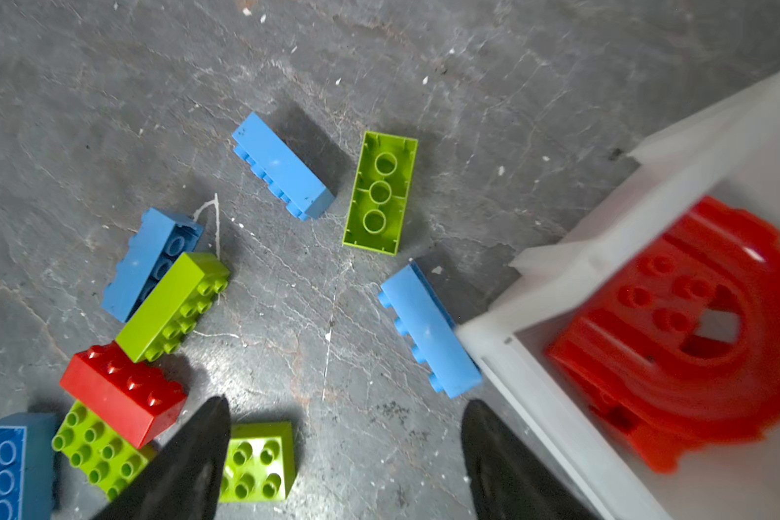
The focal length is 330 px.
### Suppose the blue lego @ x=263, y=151 gets nudged to the left in the picture; would it end up more centred?
[A] no [B] yes
A

### With respect to the blue brick @ x=167, y=237, does a rightward slide of the gripper in the camera image move it away from it or toward it?
[A] away from it [B] toward it
A

### Sorting by position in the frame with the highest in the image listed first, which of the green brick @ x=184, y=294 or the blue lego @ x=263, y=151 comes first?
[A] the green brick [B] the blue lego
B

